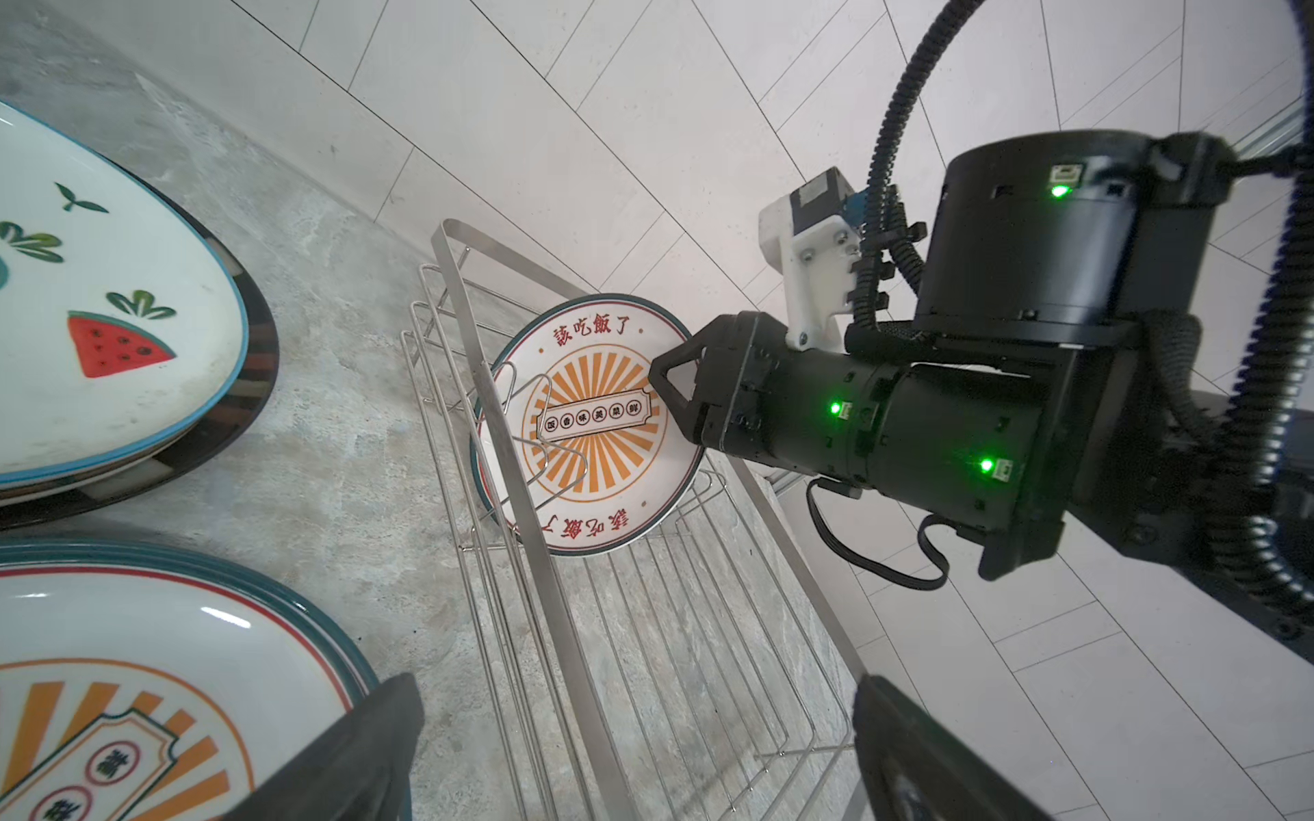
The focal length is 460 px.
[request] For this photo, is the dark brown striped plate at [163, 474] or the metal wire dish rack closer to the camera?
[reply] the dark brown striped plate
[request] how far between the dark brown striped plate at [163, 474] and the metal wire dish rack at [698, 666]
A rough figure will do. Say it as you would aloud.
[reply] fifteen inches
